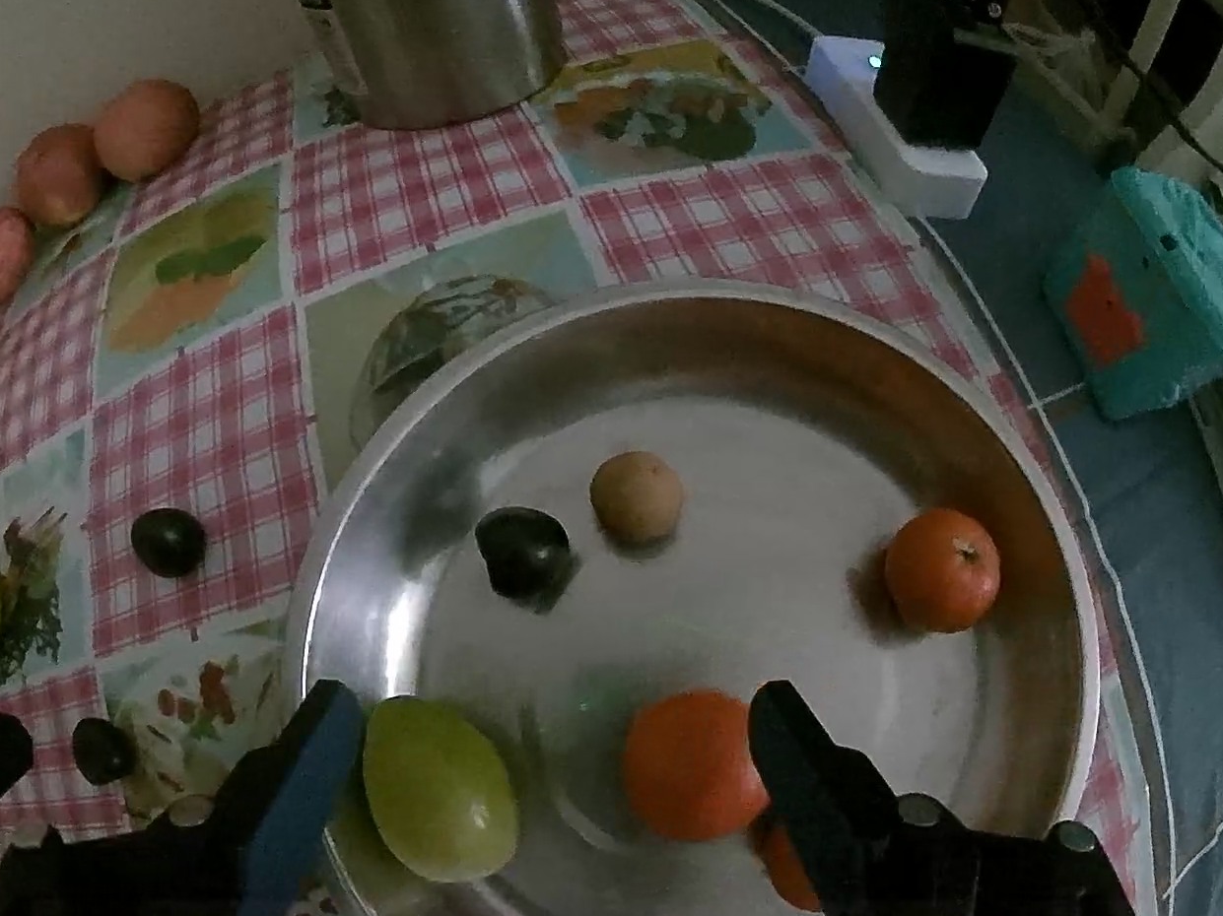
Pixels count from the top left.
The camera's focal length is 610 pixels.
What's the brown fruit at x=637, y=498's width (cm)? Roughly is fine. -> 3 cm
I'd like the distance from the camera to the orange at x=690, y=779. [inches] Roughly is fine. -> 5 in
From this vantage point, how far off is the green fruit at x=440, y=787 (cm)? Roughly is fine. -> 14 cm
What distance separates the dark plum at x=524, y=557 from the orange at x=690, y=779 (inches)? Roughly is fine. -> 3 in
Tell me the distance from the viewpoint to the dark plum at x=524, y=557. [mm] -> 165 mm
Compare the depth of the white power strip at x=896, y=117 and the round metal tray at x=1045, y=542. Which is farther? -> the white power strip
